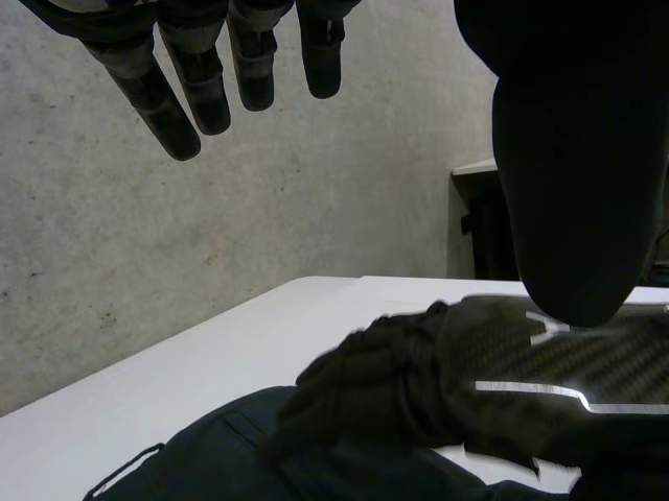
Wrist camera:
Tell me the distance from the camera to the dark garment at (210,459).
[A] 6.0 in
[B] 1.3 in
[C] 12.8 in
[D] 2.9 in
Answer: C
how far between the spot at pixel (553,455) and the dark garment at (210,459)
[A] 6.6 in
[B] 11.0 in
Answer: B
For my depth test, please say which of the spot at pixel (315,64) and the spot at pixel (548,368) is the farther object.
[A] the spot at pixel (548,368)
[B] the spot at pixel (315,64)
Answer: B
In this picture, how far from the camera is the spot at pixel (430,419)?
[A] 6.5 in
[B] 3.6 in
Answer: A
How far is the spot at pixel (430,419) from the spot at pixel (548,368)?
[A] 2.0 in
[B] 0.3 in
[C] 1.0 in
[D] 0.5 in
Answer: A
